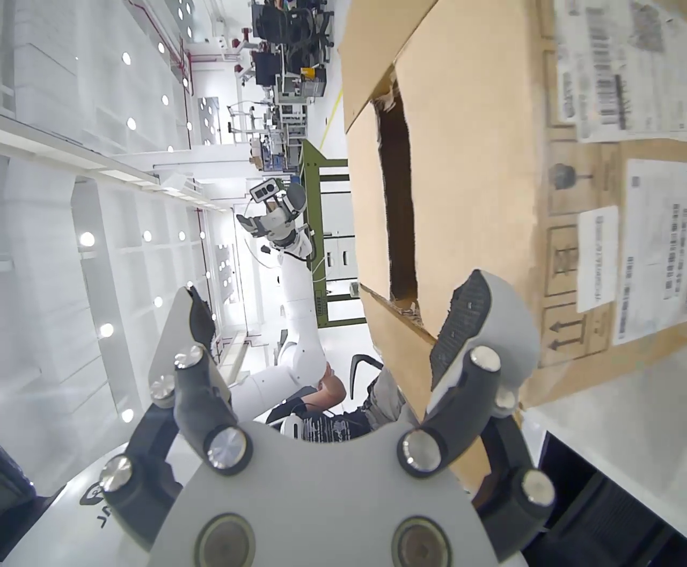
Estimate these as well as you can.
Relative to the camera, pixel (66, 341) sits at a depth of 3759 mm.
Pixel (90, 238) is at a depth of 4303 mm.
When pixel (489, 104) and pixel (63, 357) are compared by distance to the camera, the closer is pixel (489, 104).
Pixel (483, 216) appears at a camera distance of 136 mm.
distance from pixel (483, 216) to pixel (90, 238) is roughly 6022 mm
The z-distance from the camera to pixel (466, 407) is 63 mm.
